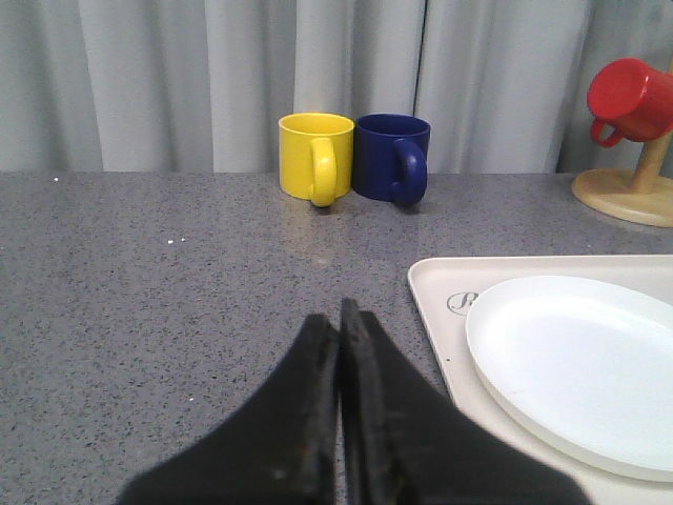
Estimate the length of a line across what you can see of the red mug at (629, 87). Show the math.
Physical span ≈ 8.3 cm
Edge pixels: (629, 58), (629, 139)
Apparent span = 139 - 58 = 81 px
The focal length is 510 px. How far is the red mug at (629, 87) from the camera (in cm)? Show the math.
Depth = focal length × physical span / apparent span = 510 × 8.3 / 81 = 52.3 cm
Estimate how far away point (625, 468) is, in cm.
28.0
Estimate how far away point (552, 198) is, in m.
0.626
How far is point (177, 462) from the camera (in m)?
0.062
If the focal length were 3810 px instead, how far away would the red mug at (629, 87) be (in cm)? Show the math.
Depth = focal length × physical span / apparent span = 3810 × 8.3 / 81 = 390.4 cm
